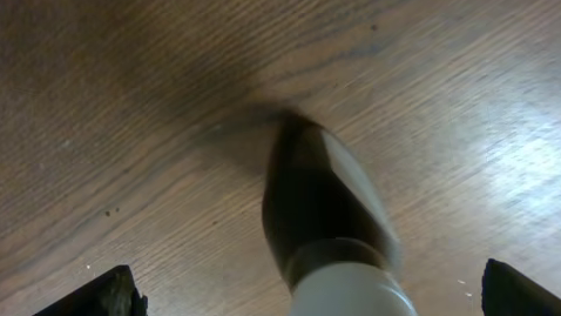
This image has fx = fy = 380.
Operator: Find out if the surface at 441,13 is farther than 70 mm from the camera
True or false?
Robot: True
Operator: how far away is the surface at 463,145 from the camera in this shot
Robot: From the look of it, the surface at 463,145 is 173 mm from the camera.
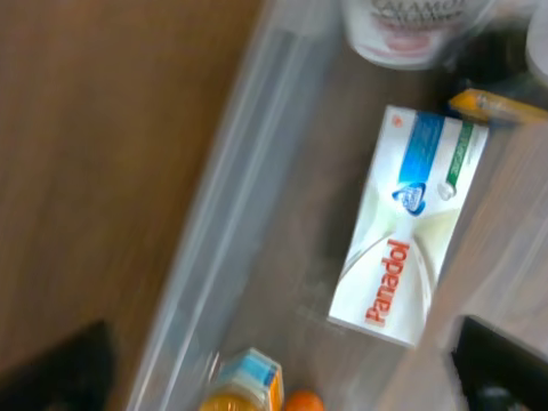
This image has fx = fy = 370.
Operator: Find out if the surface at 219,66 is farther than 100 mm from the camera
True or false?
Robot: True
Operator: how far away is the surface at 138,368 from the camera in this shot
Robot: From the look of it, the surface at 138,368 is 286 mm from the camera.
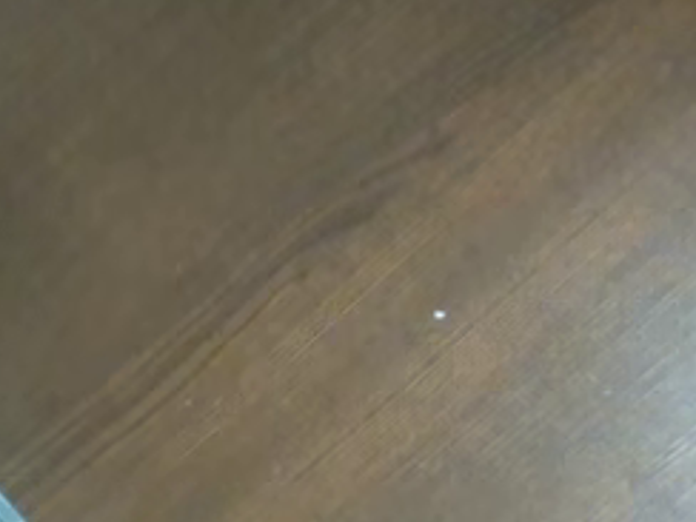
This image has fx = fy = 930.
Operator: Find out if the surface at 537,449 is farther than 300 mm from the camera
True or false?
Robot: True
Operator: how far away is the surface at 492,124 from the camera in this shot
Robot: From the look of it, the surface at 492,124 is 471 mm from the camera.
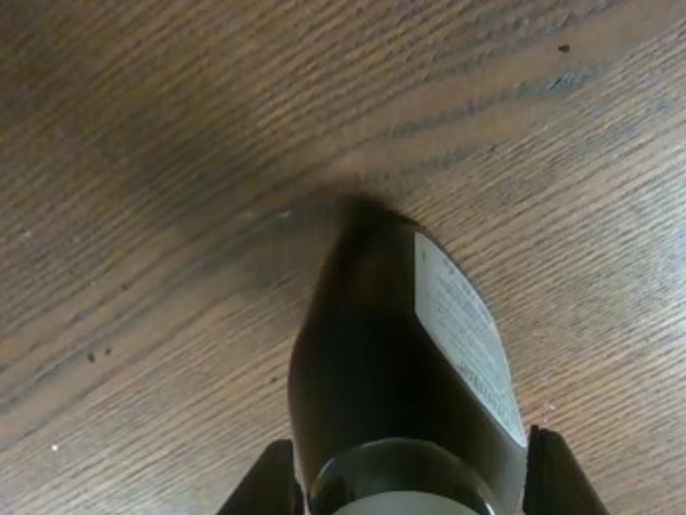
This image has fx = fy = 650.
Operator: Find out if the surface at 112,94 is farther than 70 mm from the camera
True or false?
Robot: True
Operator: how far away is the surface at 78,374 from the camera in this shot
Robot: From the look of it, the surface at 78,374 is 192 mm from the camera.
